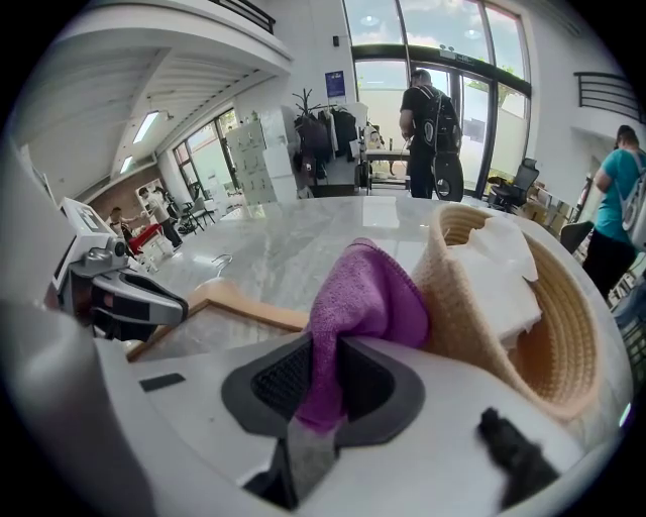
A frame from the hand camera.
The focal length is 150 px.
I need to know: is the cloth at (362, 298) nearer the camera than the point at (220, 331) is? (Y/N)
Y
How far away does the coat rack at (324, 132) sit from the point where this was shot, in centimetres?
Roughly 180.3 centimetres.
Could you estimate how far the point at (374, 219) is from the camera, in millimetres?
336 millimetres, roughly.
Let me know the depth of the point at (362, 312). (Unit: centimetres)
Around 9.6 centimetres.
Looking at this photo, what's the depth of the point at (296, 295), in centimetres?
The camera is 19.8 centimetres from the point at (296, 295).
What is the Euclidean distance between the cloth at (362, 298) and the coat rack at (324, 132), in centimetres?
Somewhere around 247.6 centimetres.
